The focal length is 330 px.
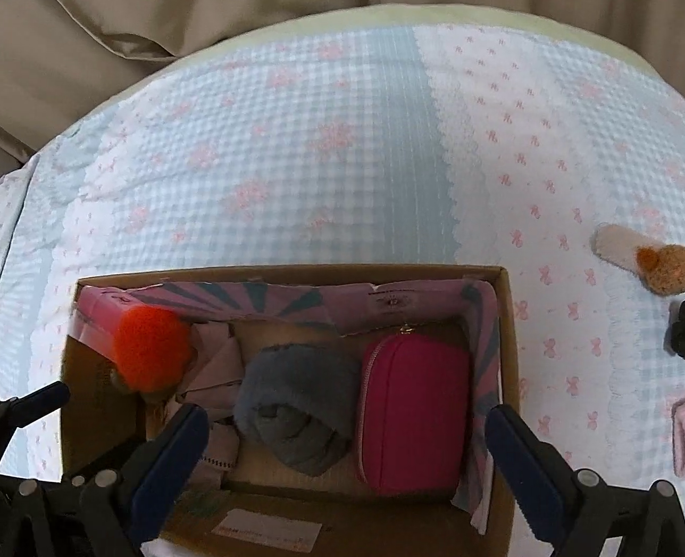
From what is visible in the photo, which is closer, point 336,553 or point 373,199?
point 336,553

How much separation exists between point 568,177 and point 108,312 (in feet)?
1.301

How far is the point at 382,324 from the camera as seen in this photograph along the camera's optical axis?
0.203m

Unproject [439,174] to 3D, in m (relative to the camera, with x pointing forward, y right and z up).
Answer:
(0.254, 0.079, 0.087)

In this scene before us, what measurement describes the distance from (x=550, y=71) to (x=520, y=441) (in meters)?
0.414

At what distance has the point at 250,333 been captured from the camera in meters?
0.234

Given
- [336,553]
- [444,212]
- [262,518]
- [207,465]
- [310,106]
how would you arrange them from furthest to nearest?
[310,106], [444,212], [207,465], [262,518], [336,553]

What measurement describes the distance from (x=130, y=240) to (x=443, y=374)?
0.338 m

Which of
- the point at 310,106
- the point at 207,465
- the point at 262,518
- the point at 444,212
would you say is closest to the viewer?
the point at 262,518

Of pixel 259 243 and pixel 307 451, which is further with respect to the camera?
pixel 259 243

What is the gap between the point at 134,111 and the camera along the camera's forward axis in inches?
16.38

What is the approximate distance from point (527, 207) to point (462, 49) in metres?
0.239

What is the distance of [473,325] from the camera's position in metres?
0.176

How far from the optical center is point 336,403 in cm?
16.8

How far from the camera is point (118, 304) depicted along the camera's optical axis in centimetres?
20.5

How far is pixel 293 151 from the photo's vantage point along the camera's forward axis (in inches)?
11.57

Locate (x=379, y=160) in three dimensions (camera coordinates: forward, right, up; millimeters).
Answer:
(270, 31, 102)

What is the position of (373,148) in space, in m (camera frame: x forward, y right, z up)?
(0.276, 0.027, 0.117)

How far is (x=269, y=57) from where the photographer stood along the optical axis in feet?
1.217

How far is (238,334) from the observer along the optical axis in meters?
0.236

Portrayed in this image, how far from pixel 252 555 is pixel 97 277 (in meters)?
0.208

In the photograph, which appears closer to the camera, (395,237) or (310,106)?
(395,237)

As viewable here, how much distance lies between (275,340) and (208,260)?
0.336 feet
